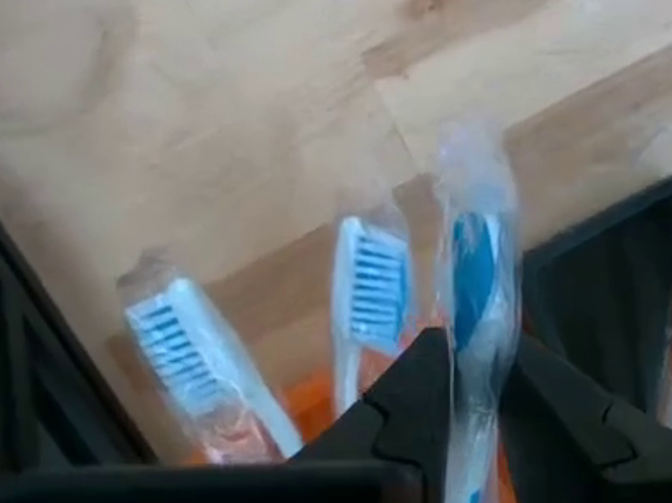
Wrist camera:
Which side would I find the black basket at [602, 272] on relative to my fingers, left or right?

right

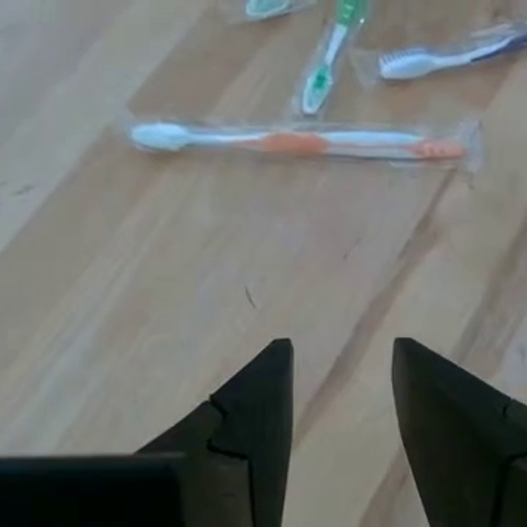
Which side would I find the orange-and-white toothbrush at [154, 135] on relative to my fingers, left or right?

left

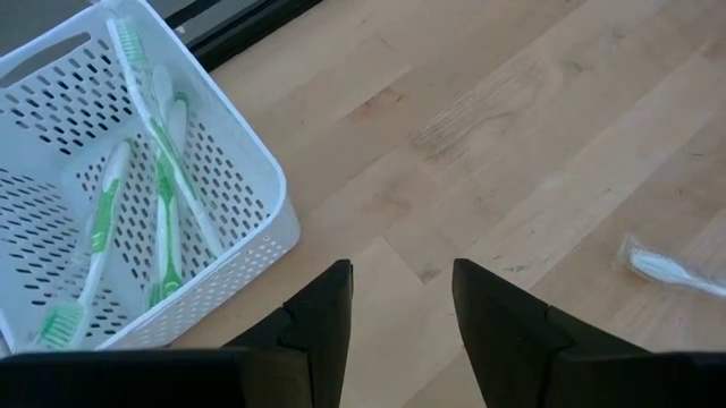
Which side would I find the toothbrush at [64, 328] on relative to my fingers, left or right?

left

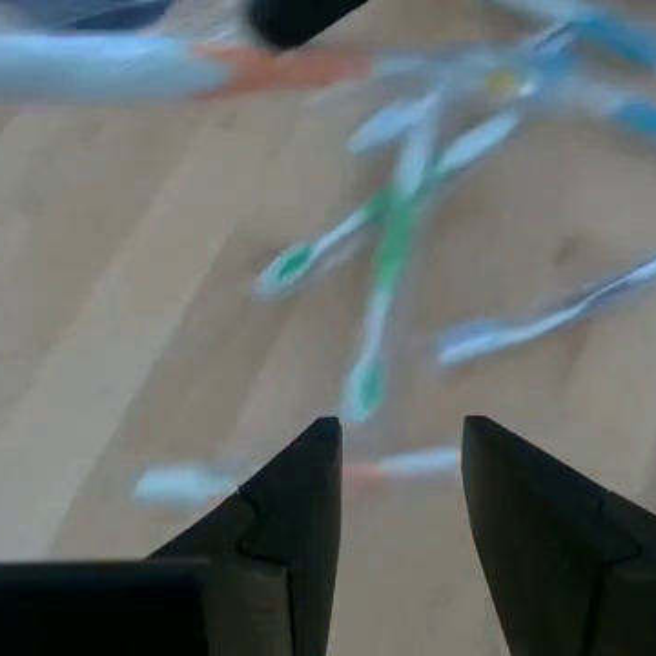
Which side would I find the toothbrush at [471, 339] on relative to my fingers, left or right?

right

